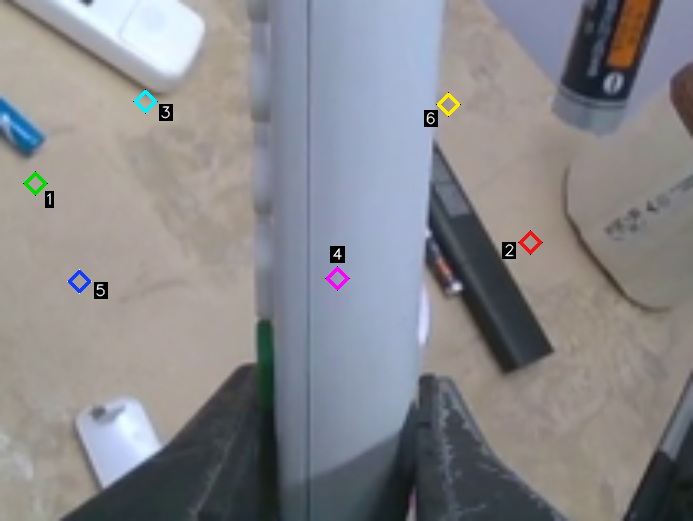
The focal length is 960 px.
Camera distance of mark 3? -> 445mm.
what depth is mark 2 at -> 577mm.
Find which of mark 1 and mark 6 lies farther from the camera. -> Mark 6.
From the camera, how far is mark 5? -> 373mm.
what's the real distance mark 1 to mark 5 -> 45mm.
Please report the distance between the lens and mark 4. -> 104mm.
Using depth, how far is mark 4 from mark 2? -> 486mm.
